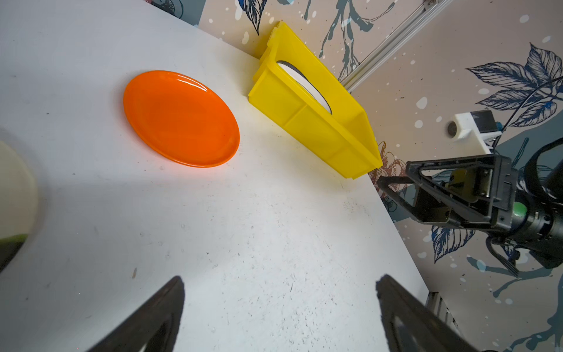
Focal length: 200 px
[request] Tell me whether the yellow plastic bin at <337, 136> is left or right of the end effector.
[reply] Right.
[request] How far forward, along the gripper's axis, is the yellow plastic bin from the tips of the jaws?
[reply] 36.8 centimetres.
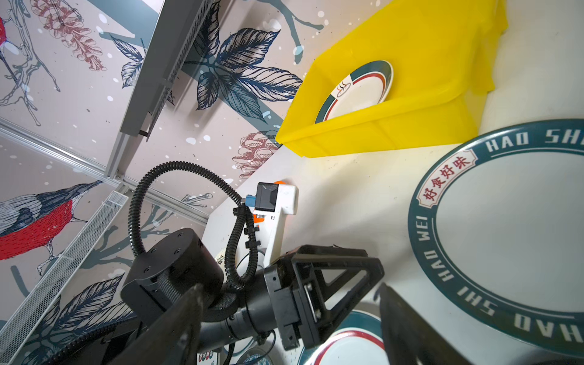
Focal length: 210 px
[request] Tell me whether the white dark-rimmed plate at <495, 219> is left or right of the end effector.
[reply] Right.
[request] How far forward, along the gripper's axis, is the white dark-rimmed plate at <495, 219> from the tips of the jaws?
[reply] 10.1 centimetres.
